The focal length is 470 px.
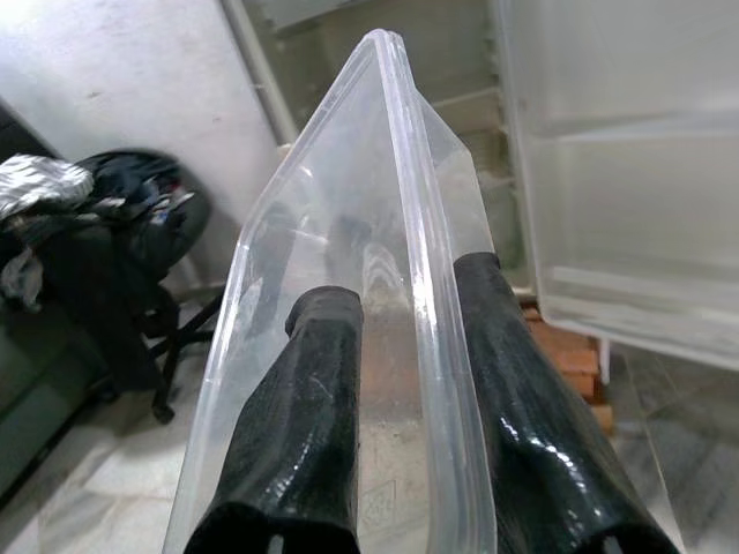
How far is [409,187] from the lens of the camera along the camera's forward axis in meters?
0.09

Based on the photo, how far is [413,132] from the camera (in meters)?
0.10

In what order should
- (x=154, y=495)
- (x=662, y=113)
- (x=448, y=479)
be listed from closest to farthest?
(x=448, y=479)
(x=662, y=113)
(x=154, y=495)

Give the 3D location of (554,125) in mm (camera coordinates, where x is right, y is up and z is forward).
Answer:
(256, 203, 644)

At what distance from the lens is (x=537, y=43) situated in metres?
0.59

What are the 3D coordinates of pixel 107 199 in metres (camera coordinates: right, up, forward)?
(-0.657, 0.181, 1.157)

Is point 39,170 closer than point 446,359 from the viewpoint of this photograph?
No

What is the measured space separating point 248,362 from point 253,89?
750mm

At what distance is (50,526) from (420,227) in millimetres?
1443

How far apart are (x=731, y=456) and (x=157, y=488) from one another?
1.20m

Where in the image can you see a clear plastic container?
(380,173)

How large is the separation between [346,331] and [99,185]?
1.39m

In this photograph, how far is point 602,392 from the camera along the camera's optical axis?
35.74 inches

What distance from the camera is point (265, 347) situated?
0.17 metres

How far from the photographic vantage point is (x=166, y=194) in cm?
135.0

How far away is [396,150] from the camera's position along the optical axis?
0.10 meters

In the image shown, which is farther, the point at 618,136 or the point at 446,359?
the point at 618,136

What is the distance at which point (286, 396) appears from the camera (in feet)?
0.21
